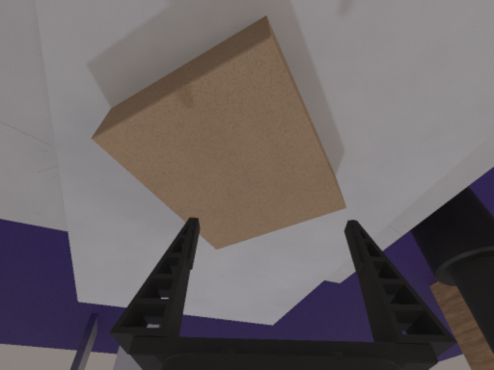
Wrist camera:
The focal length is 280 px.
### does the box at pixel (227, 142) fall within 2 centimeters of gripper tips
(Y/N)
N

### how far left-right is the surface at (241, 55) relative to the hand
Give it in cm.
1.7 centimeters left

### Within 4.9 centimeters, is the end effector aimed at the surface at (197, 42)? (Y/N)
N

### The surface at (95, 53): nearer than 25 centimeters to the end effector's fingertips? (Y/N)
Y

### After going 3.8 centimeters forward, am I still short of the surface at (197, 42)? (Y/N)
Y

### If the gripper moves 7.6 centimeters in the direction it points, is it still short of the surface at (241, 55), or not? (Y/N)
N

